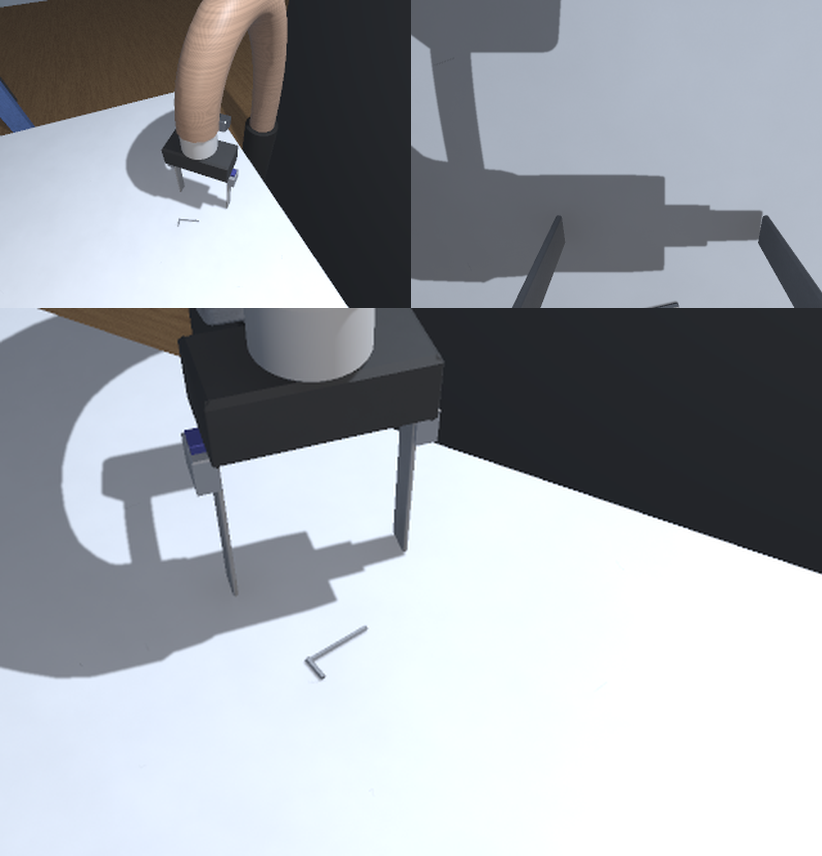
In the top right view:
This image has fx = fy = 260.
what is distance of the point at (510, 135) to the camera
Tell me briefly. The depth of the point at (510, 135) is 0.137m.
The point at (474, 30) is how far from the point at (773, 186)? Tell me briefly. Taking depth into account, the point at (773, 186) and the point at (474, 30) are 0.163m apart.
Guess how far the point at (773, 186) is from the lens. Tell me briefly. The distance from the camera to the point at (773, 186) is 0.135m.
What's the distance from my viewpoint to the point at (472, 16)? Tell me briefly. From where the picture was taken, the point at (472, 16) is about 0.117m away.
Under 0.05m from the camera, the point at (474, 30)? No.
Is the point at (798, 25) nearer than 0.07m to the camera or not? No.
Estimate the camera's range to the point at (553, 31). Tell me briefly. The depth of the point at (553, 31) is 0.116m.
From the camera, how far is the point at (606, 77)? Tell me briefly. Seen from the camera, the point at (606, 77) lies at a depth of 0.122m.
